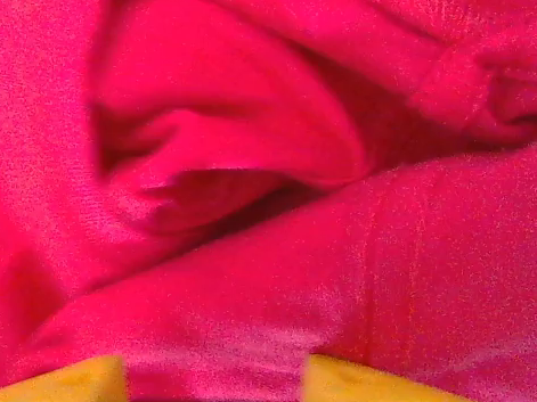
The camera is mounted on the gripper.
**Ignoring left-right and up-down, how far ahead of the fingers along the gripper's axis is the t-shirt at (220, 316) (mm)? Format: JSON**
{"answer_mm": 7}

